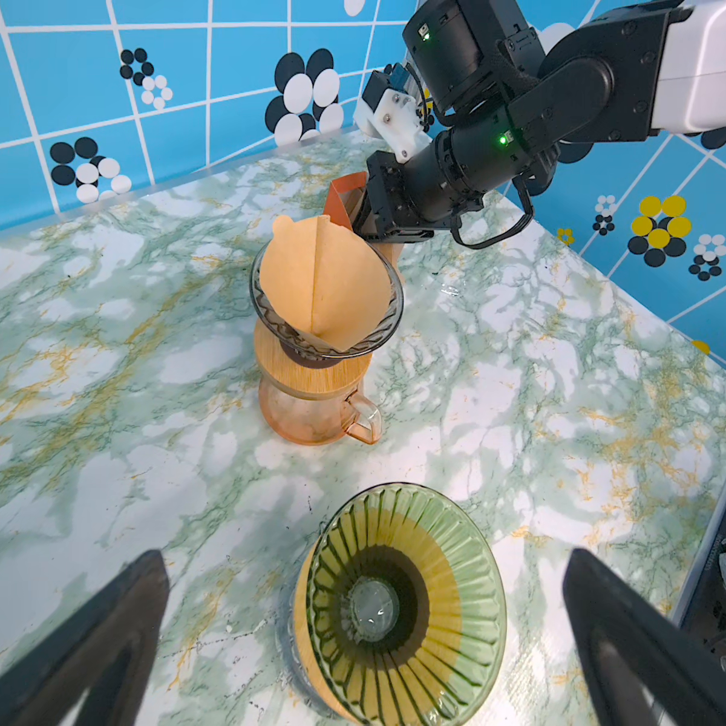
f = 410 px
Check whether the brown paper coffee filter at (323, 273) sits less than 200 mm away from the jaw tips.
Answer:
no
